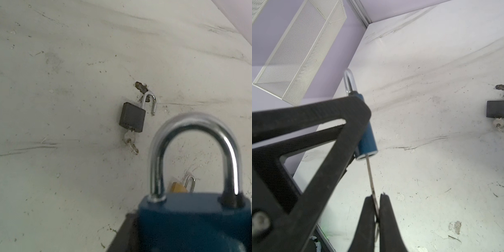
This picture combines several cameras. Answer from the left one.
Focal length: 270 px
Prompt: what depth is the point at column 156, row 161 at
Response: 9.6cm

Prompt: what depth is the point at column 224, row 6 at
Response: 55.1cm

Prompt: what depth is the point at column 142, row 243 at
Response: 9.5cm

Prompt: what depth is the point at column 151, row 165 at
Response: 9.6cm

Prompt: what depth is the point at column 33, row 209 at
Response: 30.8cm

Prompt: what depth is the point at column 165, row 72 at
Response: 42.4cm

